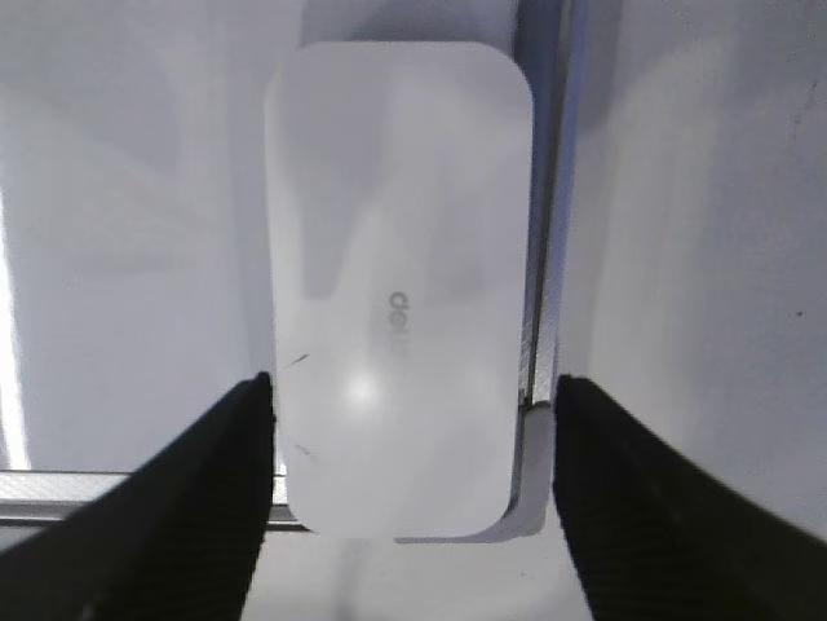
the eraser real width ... 0.060 metres
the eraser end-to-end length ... 0.131 metres
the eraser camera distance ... 0.153 metres
